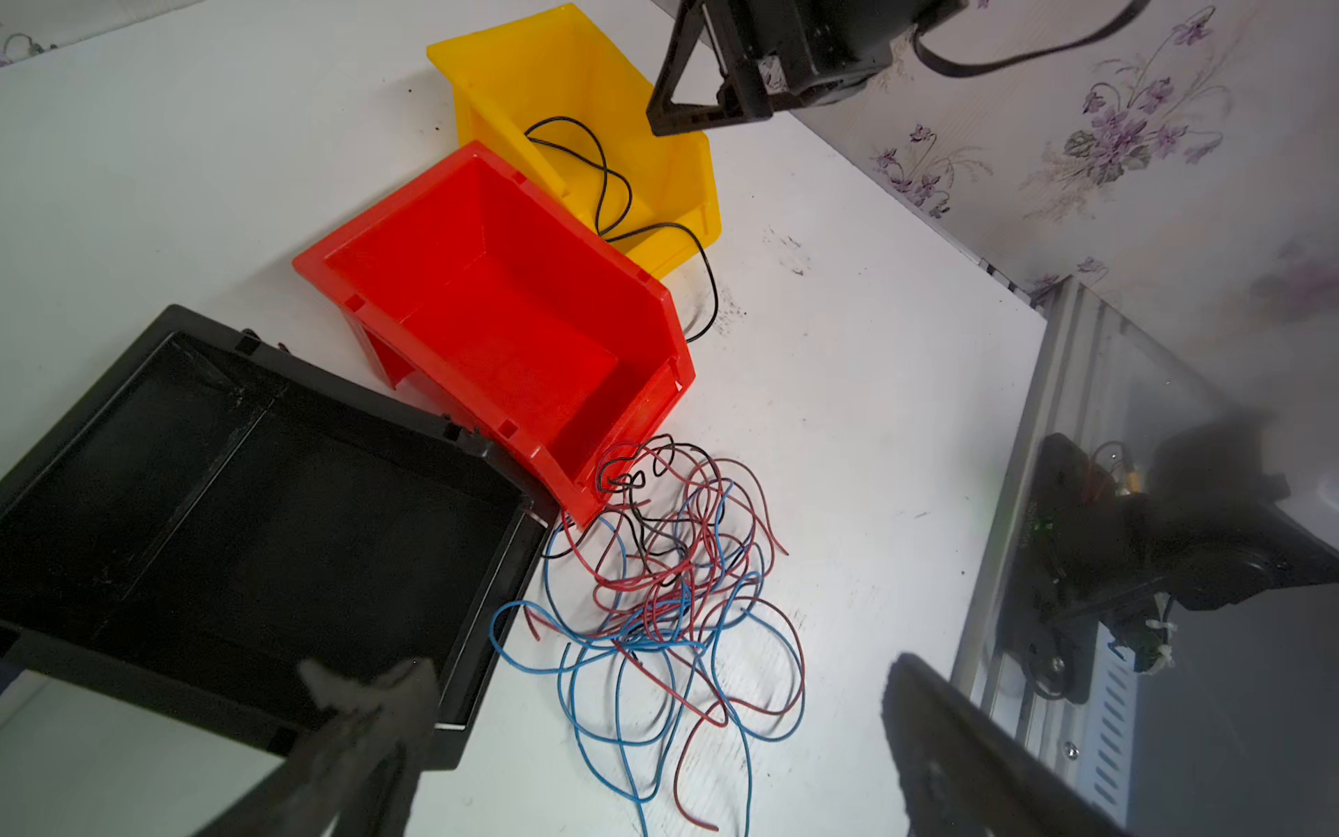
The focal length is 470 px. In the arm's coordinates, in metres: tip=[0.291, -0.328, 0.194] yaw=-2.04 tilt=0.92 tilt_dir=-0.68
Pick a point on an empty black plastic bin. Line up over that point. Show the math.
Empty black plastic bin: at (217, 492)
Where the gripper would land: (570, 655)
Error right in the image ≈ -0.182 m
Error up in the image ≈ 0.070 m
Image right, in the arm's axes = (cos(yaw), sin(yaw)) = (cos(-2.04), sin(-2.04)) = (-0.452, -0.892)
Image up, in the arm's axes = (-sin(yaw), cos(yaw)) = (0.892, -0.452)
Move = error right × image right + error up × image up = -0.182 × (-0.452, -0.892) + 0.070 × (0.892, -0.452) = (0.145, 0.131) m
Target = tip + move = (0.291, -0.328) + (0.145, 0.131) = (0.436, -0.197) m
Length of the move = √(0.145² + 0.131²) = 0.195 m
Already lined up (within 0.02 m)? 0.195 ≥ 0.02, so no
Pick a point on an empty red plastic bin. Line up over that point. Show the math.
Empty red plastic bin: at (508, 347)
Where the gripper would land: (570, 655)
Error right in the image ≈ -0.054 m
Error up in the image ≈ 0.171 m
Image right, in the arm's axes = (cos(yaw), sin(yaw)) = (cos(-2.04), sin(-2.04)) = (-0.452, -0.892)
Image up, in the arm's axes = (-sin(yaw), cos(yaw)) = (0.892, -0.452)
Move = error right × image right + error up × image up = -0.054 × (-0.452, -0.892) + 0.171 × (0.892, -0.452) = (0.177, -0.029) m
Target = tip + move = (0.291, -0.328) + (0.177, -0.029) = (0.468, -0.357) m
Length of the move = √(0.177² + (-0.029)²) = 0.179 m
Already lined up (within 0.02 m)? 0.179 ≥ 0.02, so no
